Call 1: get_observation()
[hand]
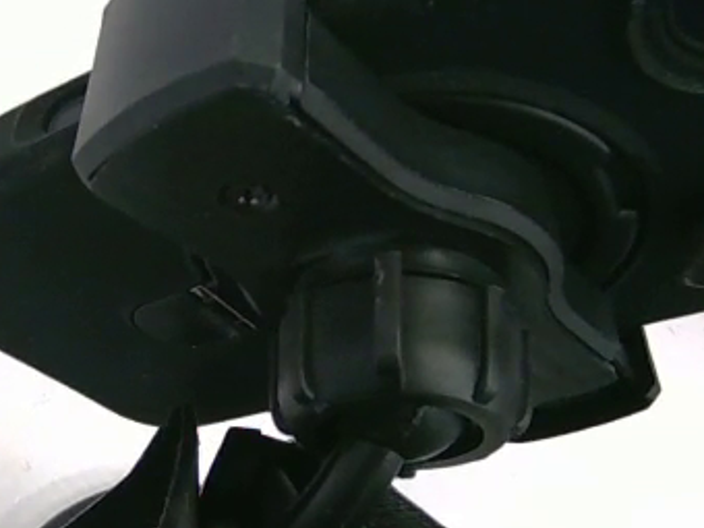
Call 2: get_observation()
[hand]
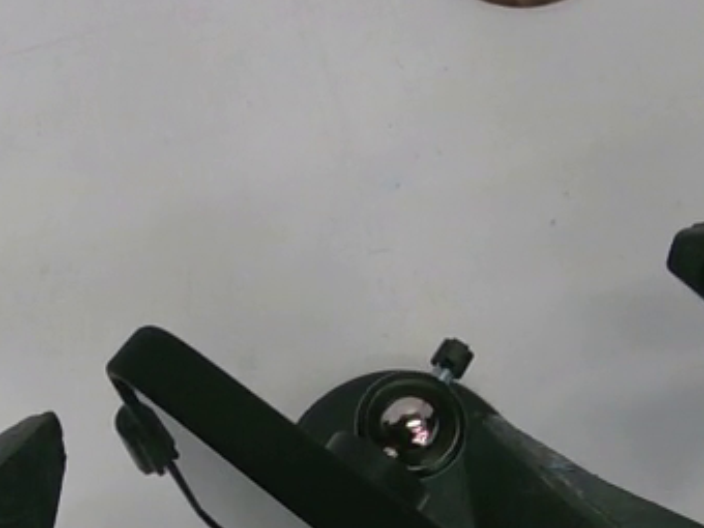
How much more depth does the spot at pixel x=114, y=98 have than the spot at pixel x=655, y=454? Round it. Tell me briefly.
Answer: The spot at pixel x=114, y=98 is farther by 8 cm.
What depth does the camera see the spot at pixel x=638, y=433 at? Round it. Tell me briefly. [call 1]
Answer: 37 cm.
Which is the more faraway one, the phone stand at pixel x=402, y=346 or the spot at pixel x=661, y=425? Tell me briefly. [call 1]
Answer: The spot at pixel x=661, y=425 is deeper.
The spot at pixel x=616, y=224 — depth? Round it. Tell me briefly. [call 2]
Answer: Its depth is about 40 cm.
